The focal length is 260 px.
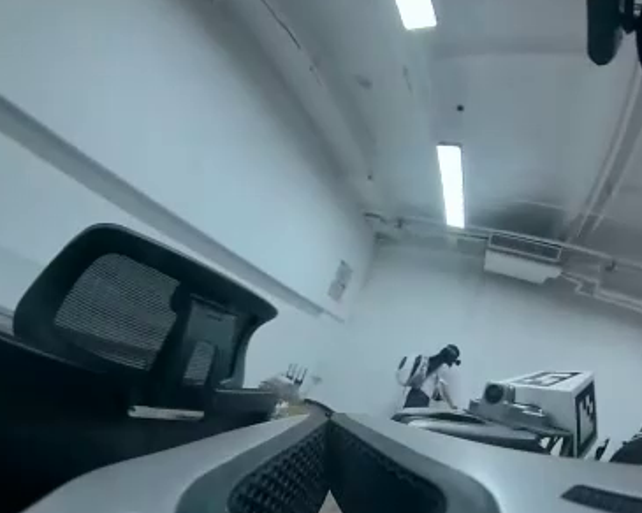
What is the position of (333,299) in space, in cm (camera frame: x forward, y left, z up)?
(360.7, -17.0, -59.2)

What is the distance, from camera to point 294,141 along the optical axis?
8.292 ft

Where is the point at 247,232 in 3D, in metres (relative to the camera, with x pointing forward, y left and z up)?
(2.299, 0.648, 0.215)

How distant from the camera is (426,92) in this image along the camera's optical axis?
1966 mm

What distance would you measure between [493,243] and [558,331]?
59.35 inches

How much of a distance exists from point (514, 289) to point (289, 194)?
3.180 m

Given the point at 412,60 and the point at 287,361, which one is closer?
the point at 412,60

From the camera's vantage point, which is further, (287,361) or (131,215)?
(287,361)

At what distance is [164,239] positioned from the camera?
1796mm

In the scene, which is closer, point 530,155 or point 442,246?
point 530,155

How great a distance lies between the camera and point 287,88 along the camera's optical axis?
232.3cm

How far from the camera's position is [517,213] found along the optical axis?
283.2 centimetres

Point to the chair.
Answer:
(88, 364)

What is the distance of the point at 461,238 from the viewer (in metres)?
3.322

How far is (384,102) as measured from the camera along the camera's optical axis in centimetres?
233.6

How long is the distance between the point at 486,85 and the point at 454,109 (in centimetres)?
36.9

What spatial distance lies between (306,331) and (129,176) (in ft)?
8.625

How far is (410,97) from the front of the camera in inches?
85.74
